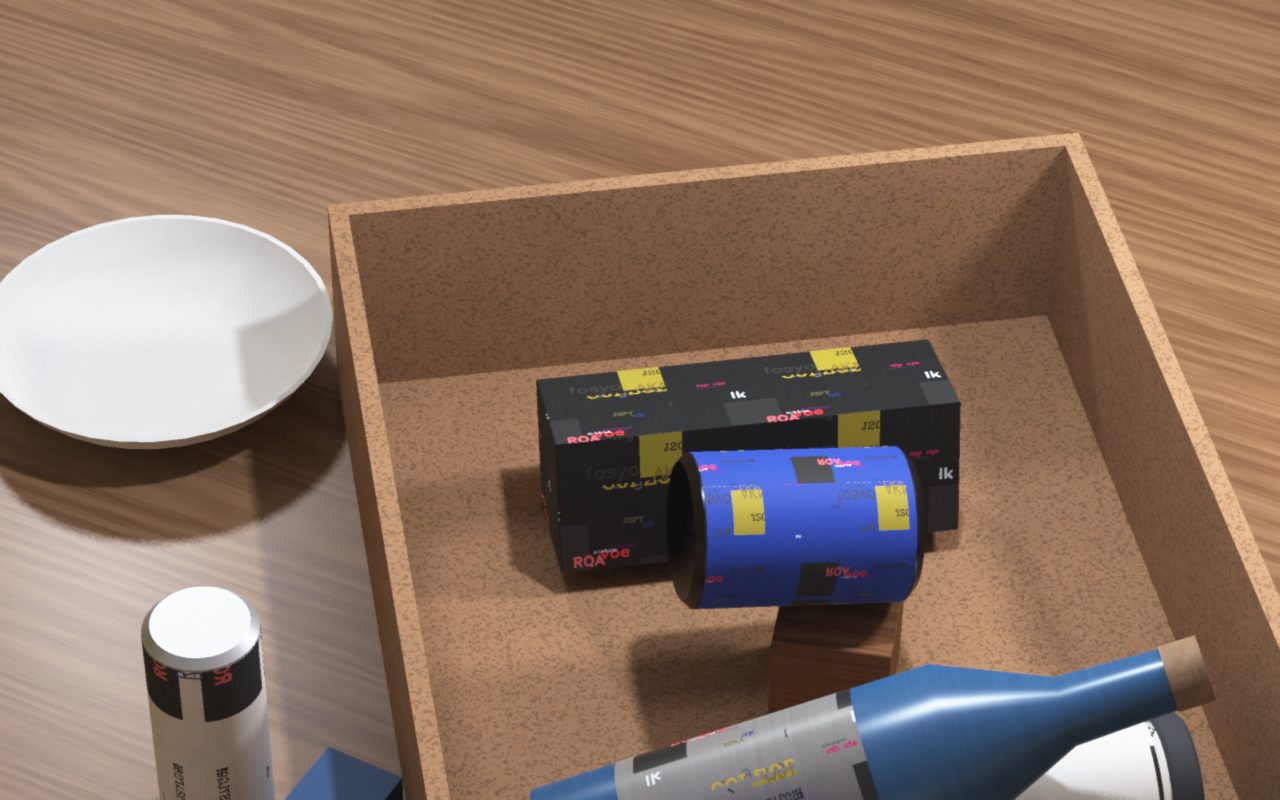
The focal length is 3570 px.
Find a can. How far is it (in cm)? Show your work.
Pixel: (795, 527)
Endpoints: (667, 531), (924, 524)
Size in the image = sqrt((924 - 667)^2 + (531 - 524)^2) = 257 px
True size: about 12.3 cm
Depth = focal length * true size / size in the image = 3570 * 12.3 / 257 = 170.9 cm
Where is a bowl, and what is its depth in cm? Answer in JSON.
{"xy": [159, 330], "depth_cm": 194.6}
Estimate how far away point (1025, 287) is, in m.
1.949
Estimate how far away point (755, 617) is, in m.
1.786
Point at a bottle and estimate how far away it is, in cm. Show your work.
Pixel: (910, 736)
Endpoints: (578, 774), (1193, 707)
Size in the image = sqrt((1193 - 578)^2 + (774 - 707)^2) = 619 px
True size: about 27.3 cm
Depth = focal length * true size / size in the image = 3570 * 27.3 / 619 = 157.4 cm
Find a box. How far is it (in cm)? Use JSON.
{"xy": [730, 407], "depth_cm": 177.9}
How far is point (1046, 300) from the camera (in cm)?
195.8
